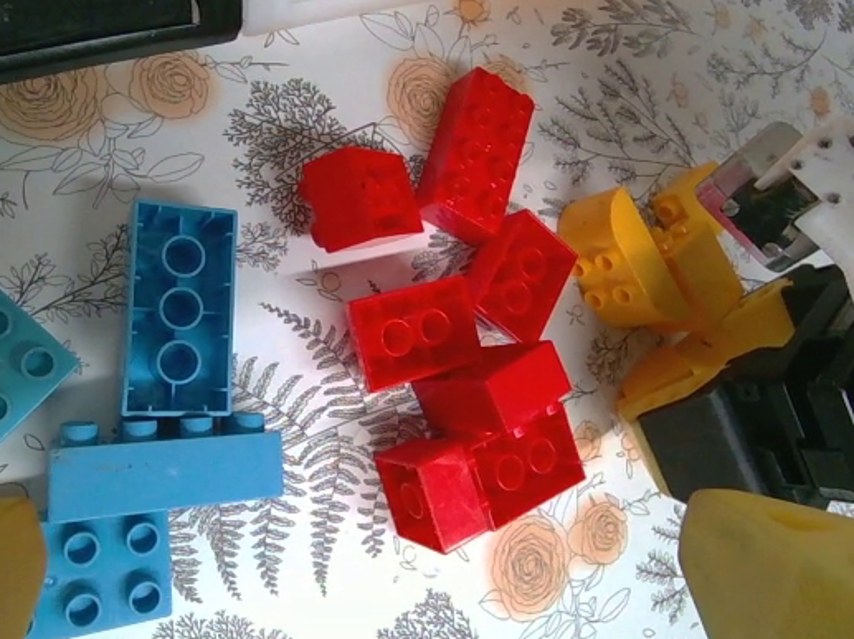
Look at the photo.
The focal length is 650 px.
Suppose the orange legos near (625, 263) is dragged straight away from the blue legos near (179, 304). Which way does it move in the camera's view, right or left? Right
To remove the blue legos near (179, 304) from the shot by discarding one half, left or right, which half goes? Left
